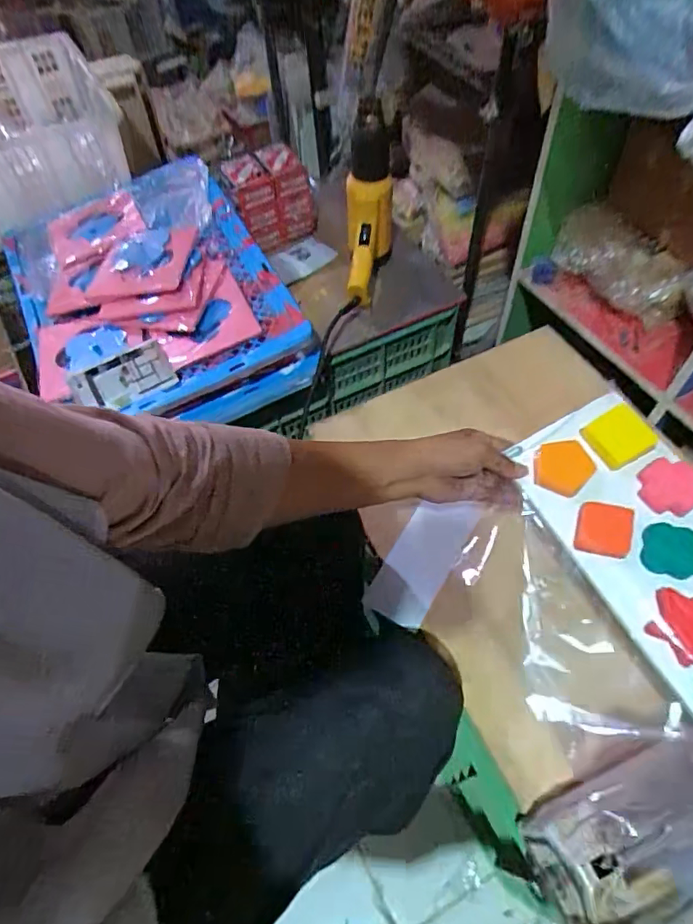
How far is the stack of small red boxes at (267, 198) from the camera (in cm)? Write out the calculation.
Edge pixels: (249, 153), (294, 242)
Real size: about 17.4 cm
Size in the image = sqrt((294 - 249)^2 + (242 - 153)^2) = 100 px
Focal length: about 530 px
Depth = focal length * real size / size in the image = 530 * 17.4 / 100 = 92.2 cm
